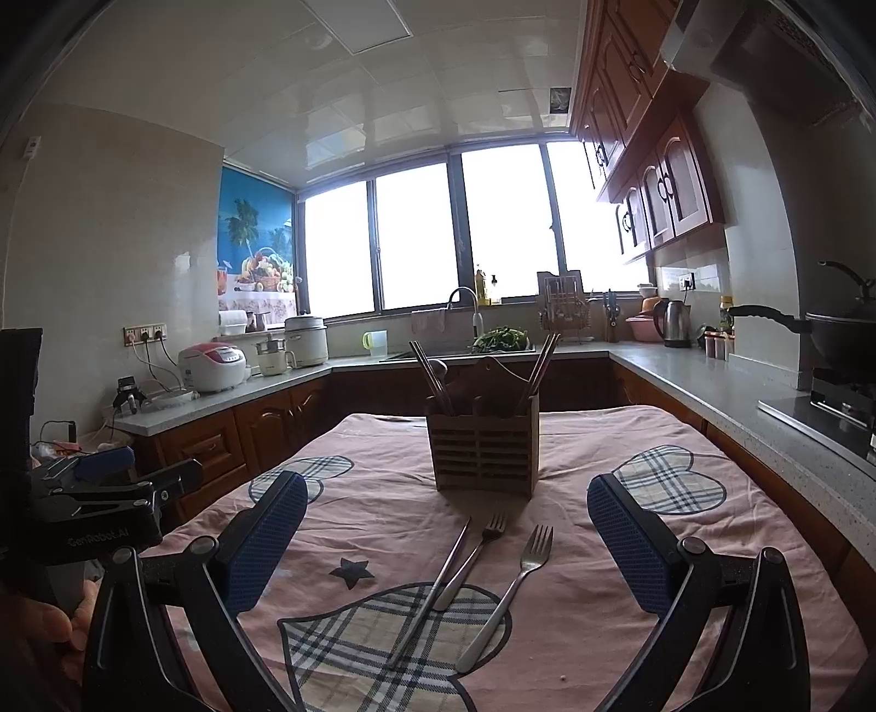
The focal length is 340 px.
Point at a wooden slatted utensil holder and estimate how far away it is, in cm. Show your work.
Pixel: (476, 451)
Edge pixels: (430, 445), (538, 445)
Size in pixels = 538 - 430 = 108 px
Actual size ≈ 14.8 cm
Depth = focal length * actual size / size in pixels = 340 * 14.8 / 108 = 46.6 cm
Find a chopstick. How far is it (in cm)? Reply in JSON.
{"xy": [433, 592], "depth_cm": 26.2}
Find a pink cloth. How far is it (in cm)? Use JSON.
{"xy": [579, 626], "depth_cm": 19.7}
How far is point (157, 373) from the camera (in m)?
1.15
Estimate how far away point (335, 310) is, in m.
2.54
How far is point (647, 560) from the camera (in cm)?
6.6
